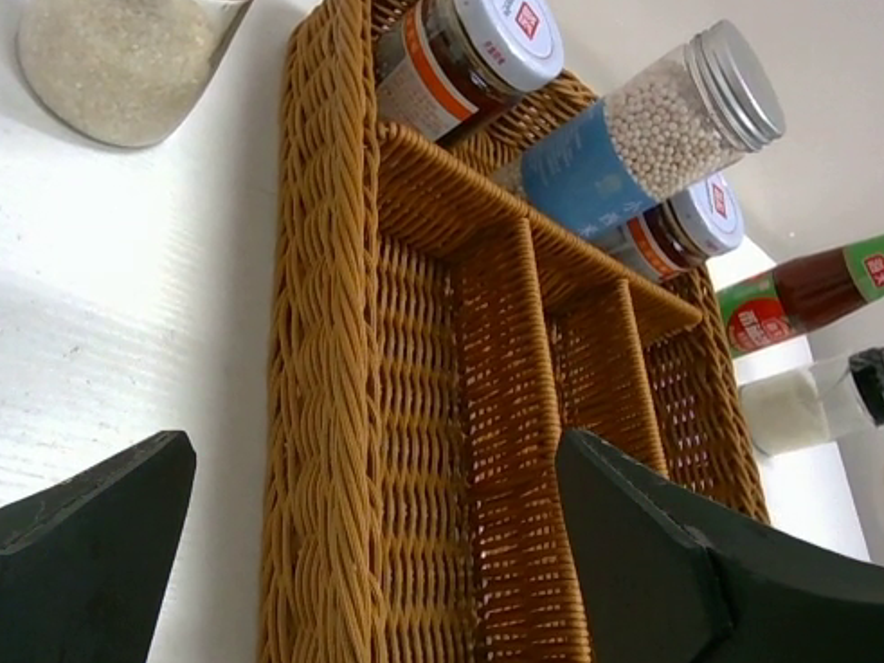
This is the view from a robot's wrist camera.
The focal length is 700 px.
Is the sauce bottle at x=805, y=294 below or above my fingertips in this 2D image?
above
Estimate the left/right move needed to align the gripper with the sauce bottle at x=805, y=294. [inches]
right 11.2 in
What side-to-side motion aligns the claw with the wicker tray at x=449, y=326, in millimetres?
right 32 mm
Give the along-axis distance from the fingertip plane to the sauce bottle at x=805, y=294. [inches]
10.1 in
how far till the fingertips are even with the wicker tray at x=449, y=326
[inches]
6.0 in
